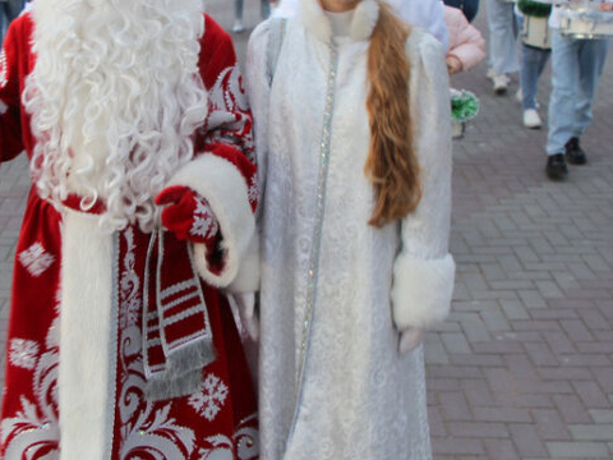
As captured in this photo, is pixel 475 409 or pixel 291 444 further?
pixel 475 409

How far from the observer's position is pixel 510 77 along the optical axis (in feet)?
32.4

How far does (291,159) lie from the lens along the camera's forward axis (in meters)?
2.80

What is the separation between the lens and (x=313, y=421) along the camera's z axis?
2893 mm

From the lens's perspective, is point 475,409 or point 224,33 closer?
point 224,33

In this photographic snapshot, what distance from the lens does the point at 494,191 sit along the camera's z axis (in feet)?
23.3

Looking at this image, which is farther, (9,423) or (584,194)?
(584,194)

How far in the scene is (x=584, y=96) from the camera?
24.6ft

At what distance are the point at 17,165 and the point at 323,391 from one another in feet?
16.8

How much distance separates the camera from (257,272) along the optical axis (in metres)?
2.80

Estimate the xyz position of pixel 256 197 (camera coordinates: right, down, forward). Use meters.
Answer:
(-0.15, -0.10, 2.81)

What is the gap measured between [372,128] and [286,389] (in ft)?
2.75

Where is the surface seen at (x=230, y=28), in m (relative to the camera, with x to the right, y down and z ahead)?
(-0.94, -2.50, 11.77)

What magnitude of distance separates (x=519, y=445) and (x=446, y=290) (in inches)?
63.4

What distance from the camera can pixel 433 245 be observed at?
2765mm

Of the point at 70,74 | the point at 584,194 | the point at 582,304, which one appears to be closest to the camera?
the point at 70,74

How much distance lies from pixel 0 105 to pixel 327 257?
1.09 m

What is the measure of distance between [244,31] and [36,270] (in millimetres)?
9546

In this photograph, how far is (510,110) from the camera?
9113 millimetres

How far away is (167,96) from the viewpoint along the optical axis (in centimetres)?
263

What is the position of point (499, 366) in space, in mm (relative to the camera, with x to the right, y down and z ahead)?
(882, 627, 4767)

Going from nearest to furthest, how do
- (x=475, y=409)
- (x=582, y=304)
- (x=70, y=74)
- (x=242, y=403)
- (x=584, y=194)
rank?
(x=70, y=74) → (x=242, y=403) → (x=475, y=409) → (x=582, y=304) → (x=584, y=194)

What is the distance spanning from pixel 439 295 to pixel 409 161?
380 mm
